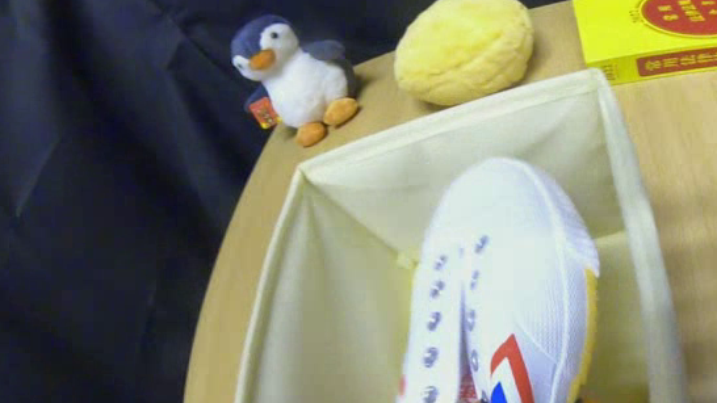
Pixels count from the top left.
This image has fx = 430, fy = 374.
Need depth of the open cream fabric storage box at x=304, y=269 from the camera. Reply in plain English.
Approximately 279mm.

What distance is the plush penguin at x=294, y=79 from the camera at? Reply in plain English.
The camera is 572mm from the plush penguin at x=294, y=79.

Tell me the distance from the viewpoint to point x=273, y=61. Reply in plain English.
Estimated at 548mm.

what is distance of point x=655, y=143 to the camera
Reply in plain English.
Around 299mm.

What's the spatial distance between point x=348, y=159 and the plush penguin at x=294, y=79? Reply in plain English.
347mm

